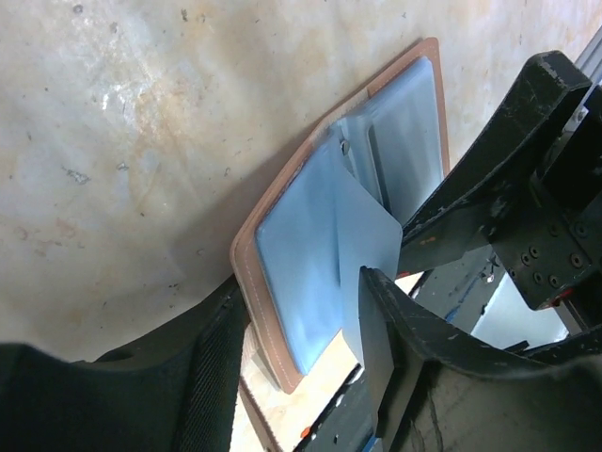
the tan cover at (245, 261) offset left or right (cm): left 2.3
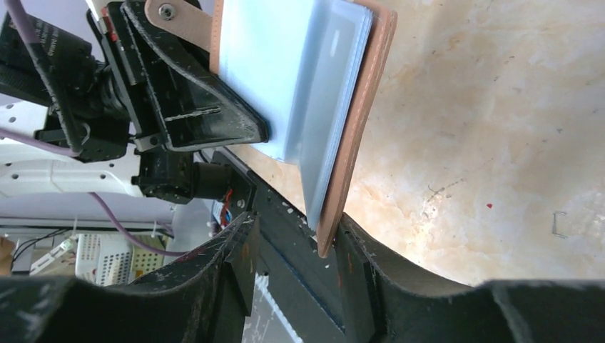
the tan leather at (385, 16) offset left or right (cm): right 2.9
